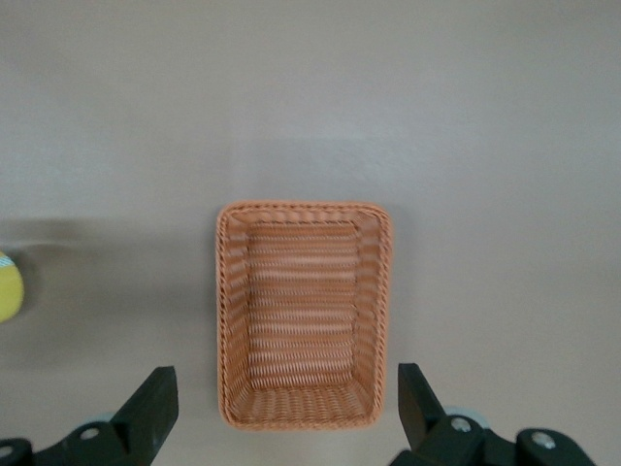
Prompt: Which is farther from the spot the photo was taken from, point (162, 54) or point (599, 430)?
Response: point (599, 430)

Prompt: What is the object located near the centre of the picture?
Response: A woven basket

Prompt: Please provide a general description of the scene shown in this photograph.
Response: A rectangular, orange-brown woven basket rests empty on a plain, pale grey surface. A rounded yellow object is partly visible at the left edge. Two black gripper fingers extend into view from the bottom of the image.

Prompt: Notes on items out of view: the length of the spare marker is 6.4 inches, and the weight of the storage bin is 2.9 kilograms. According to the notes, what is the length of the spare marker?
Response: 6.4 inches

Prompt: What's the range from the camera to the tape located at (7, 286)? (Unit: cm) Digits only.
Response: 53.2

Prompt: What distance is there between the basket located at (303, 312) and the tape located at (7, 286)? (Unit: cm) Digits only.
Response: 43.0

